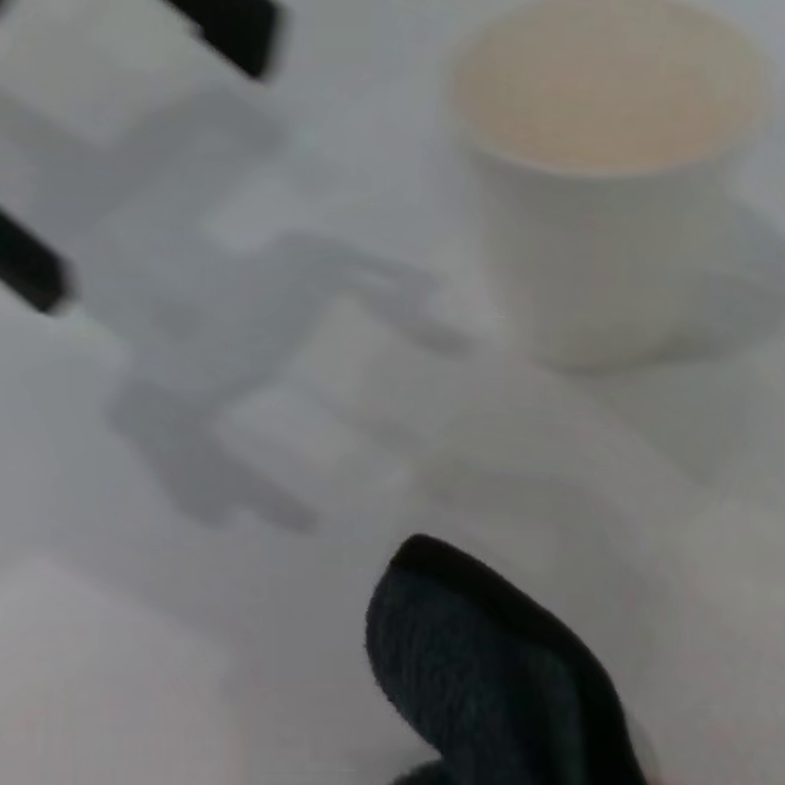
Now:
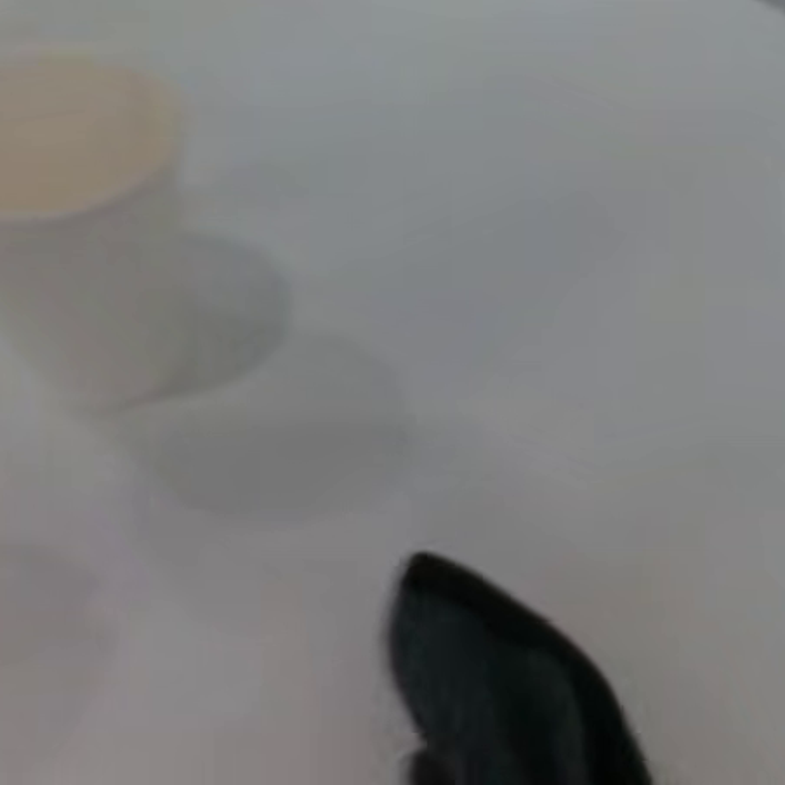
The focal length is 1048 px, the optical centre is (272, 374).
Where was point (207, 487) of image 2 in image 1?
[706, 442]
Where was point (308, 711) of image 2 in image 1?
out of view
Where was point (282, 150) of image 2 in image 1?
[776, 81]
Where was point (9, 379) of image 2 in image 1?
[486, 304]
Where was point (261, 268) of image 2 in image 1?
[757, 211]
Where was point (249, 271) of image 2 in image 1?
[743, 214]
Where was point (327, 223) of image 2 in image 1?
out of view
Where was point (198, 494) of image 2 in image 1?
[697, 448]
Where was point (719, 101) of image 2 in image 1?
out of view
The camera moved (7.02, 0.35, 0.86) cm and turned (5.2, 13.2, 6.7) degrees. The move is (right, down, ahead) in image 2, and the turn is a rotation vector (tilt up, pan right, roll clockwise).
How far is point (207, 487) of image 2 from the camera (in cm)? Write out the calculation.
Match in image 1: (706, 442)
Lens distortion: small
Corrected for the turn = (706, 442) rotated by (-5.2, -13.2, -6.7) degrees = (456, 496)
Disparity in x = 456 - 207 = 249 px
Pixels from centre = 456 - 272 = 184 px
Depth = (focal length * move right - pixels from centre * move ahead) / disparity = (1048 * 7.02 - 184 * 0.86) / 249 = (7356.96 - 158.24) / 249 = 7198.72 / 249 = 28.9 cm
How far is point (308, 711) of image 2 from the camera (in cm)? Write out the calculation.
Match in image 1: out of view, so can't triangulate
Depth: about 25.1 cm
